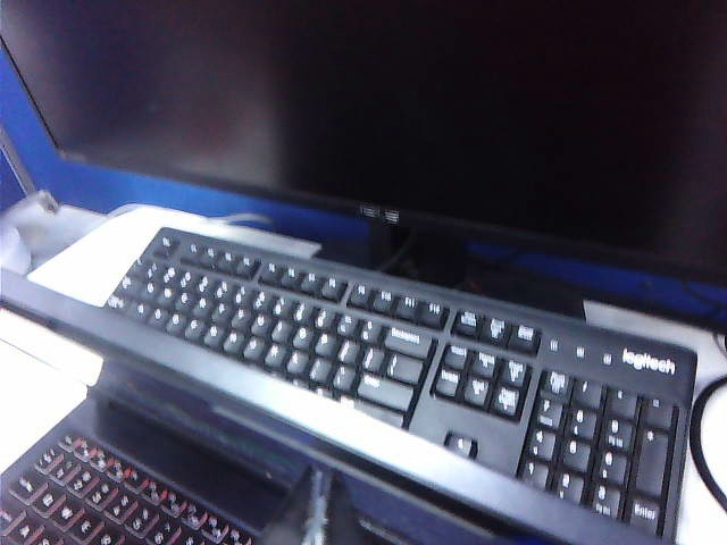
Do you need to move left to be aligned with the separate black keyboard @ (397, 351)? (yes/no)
no
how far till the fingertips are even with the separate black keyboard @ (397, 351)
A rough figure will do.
9 in
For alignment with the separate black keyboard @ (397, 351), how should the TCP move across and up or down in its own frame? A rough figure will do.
right by 1 in / down by 6 in
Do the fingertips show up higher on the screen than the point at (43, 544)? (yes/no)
yes
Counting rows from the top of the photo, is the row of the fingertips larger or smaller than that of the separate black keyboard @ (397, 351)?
larger
